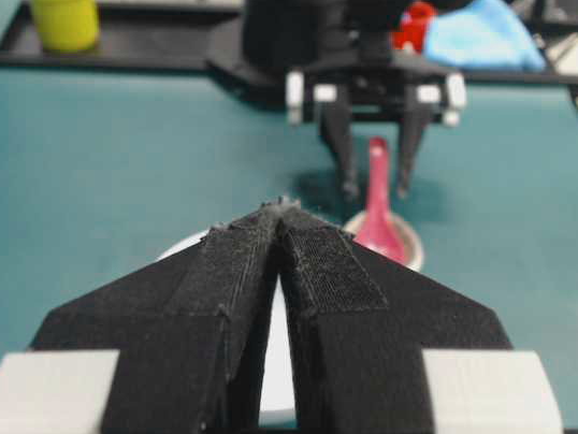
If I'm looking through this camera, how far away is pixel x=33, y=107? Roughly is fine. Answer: 63 cm
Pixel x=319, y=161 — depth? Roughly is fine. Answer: 57 cm
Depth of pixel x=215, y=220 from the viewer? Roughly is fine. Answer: 50 cm
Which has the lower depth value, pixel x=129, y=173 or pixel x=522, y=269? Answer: pixel x=522, y=269
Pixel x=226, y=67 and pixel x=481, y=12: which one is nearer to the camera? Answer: pixel x=226, y=67
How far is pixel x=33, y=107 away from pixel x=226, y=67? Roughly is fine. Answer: 19 cm
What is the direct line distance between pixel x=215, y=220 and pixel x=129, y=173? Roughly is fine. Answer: 10 cm
